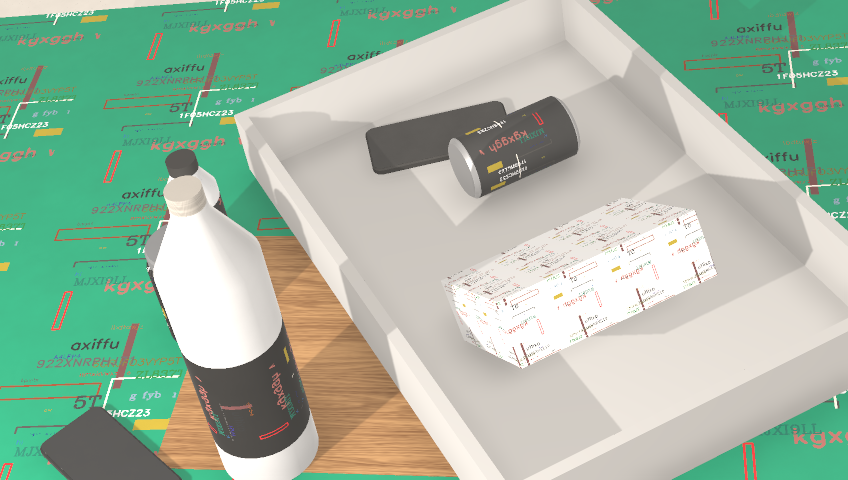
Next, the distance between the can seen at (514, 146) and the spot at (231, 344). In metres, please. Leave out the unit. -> 0.44
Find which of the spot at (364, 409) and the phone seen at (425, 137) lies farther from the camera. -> phone seen at (425, 137)
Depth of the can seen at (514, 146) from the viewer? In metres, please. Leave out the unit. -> 1.58
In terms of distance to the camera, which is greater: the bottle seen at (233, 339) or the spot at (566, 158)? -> spot at (566, 158)
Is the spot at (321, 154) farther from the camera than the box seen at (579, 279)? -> yes
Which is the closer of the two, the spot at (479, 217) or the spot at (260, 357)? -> spot at (260, 357)
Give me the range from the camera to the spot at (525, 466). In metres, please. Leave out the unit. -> 1.35
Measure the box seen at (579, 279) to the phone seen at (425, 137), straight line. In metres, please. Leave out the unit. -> 0.40
